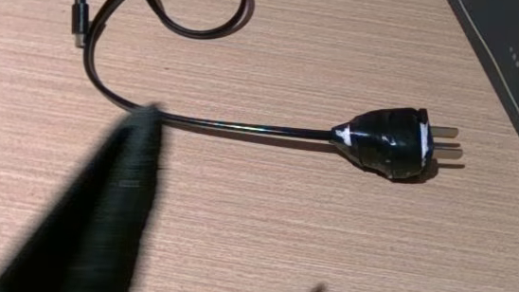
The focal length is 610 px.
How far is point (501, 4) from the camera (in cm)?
31.6
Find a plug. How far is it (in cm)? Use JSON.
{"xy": [384, 140], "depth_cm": 27.7}
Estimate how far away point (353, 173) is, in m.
0.29
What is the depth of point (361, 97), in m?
0.32
